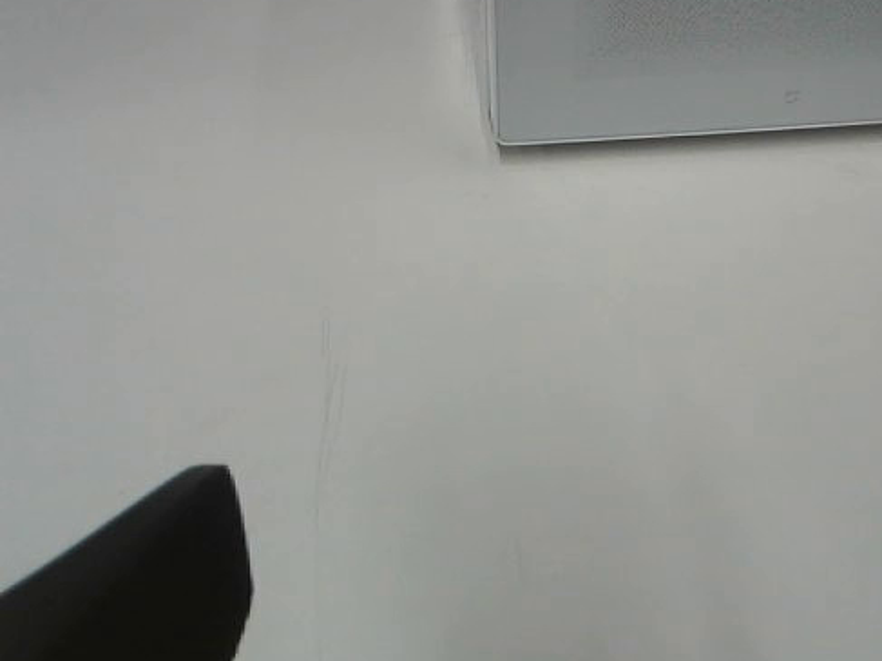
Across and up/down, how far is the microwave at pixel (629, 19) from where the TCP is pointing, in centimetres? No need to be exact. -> Move the gripper 3 centimetres right and 4 centimetres up.
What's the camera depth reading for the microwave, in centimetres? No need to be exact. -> Depth: 47 centimetres.
